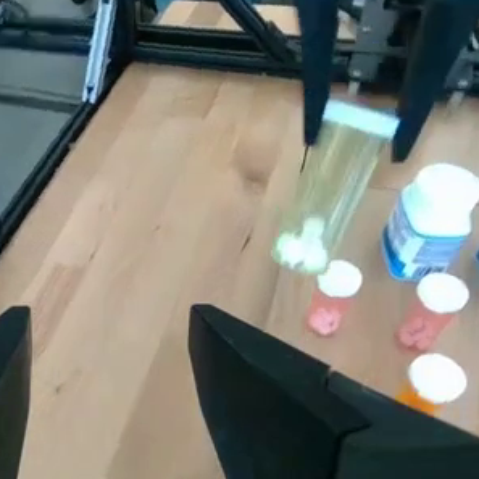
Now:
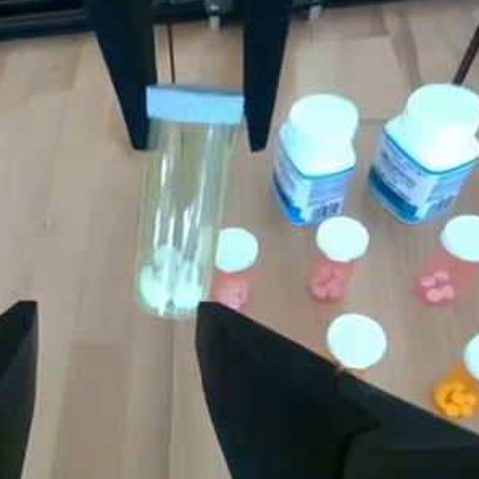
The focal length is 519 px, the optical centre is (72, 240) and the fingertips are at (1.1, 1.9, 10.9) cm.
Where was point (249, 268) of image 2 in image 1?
[348, 298]
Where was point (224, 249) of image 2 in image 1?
[331, 275]
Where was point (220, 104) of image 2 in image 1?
[380, 117]
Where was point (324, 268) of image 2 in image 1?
[417, 319]
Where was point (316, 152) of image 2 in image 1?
[434, 215]
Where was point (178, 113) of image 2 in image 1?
[344, 116]
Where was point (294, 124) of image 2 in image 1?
[418, 187]
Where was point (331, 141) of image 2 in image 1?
[450, 208]
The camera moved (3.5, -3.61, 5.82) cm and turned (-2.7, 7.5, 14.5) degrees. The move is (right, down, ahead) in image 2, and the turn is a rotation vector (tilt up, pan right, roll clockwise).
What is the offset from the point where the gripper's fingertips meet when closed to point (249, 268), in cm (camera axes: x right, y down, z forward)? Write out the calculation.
Match in image 1: (348, 298)
Lens distortion: small
Without the rotation = (348, 298) rotated by (2.7, -7.5, -14.5) degrees = (269, 213)
Shift in y = 213 - 268 = -55 px
Pixels from centre = 213 - 240 = -27 px
Depth = (focal length × move down - pixels from centre × move ahead) / shift = (519 × (-3.61) - (-27) × 5.82) / (-55) = (-1873.59 - (-157.14)) / (-55) = -1716.45 / (-55) = 31.2 cm
Right of the camera = (x - centre x) × depth / focal length = (249 - 72) × 31.2 / 519 = 10.6 cm
Down from the camera = (y - centre y) × depth / focal length = (268 - 240) × 31.2 / 519 = 1.7 cm
From the fingertips = (right, down, depth) - fingertips = (10.6, 1.7, 31.2) - (1.1, 1.9, 10.9) = (9.5, -0.2, 20.3) cm
Between the fingers? no
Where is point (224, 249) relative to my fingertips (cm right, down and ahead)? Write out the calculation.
Match in image 1: (331, 275)
Lens distortion: small
Without the rotation = (331, 275) rotated by (2.7, -7.5, -14.5) degrees = (249, 195)
Shift in y = 195 - 249 = -54 px
Pixels from centre = 195 - 240 = -45 px
Depth = (focal length × move down - pixels from centre × move ahead) / shift = (519 × (-3.61) - (-45) × 5.82) / (-54) = (-1873.59 - (-261.9)) / (-54) = -1611.69 / (-54) = 29.8 cm
Right of the camera = (x - centre x) × depth / focal length = (224 - 72) × 29.8 / 519 = 8.7 cm
Down from the camera = (y - centre y) × depth / focal length = (249 - 240) × 29.8 / 519 = 0.5 cm
From the fingertips = (right, down, depth) - fingertips = (8.7, 0.5, 29.8) - (1.1, 1.9, 10.9) = (7.6, -1.4, 18.9) cm
Between the fingers? no
